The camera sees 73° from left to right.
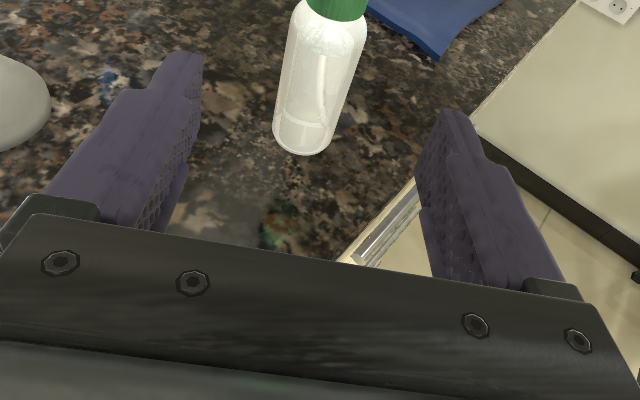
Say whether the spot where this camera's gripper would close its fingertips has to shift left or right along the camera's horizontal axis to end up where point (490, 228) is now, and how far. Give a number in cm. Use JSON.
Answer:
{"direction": "right", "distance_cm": 4.2}

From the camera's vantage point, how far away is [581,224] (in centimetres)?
149.5

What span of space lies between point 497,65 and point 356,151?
0.14 metres

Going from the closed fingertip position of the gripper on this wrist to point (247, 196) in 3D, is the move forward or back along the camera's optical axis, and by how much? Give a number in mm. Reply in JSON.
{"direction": "forward", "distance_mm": 43}

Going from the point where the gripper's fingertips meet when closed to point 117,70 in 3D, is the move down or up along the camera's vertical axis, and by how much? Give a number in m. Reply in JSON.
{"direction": "up", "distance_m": 0.038}

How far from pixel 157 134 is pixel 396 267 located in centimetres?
120.5

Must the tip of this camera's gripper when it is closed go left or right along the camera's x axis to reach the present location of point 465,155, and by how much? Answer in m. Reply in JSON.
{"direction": "right", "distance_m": 0.043}

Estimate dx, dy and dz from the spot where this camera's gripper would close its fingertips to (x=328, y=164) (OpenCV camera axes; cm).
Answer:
(0.5, 1.1, 6.4)

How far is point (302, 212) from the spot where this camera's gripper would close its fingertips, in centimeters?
5.7

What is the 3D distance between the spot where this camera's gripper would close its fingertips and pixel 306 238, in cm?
5.9

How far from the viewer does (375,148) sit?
22.8 cm

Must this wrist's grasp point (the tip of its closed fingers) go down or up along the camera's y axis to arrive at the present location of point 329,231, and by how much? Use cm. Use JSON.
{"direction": "down", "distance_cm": 4.3}

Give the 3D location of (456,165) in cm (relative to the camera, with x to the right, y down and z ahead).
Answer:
(3.9, -1.0, 12.3)

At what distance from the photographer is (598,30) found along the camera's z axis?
1.15 m

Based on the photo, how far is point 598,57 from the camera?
46.61 inches

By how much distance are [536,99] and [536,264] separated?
144.7 cm

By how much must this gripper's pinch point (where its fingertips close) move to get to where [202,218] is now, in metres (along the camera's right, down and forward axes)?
(-0.049, 0.036, 0.032)

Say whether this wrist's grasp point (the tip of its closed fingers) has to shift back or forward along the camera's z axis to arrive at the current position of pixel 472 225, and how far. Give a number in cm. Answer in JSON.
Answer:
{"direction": "back", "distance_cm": 4.5}

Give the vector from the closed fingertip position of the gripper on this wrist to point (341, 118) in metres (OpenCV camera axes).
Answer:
(0.012, -0.016, 0.085)

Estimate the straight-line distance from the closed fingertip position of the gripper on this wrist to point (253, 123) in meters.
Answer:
0.08
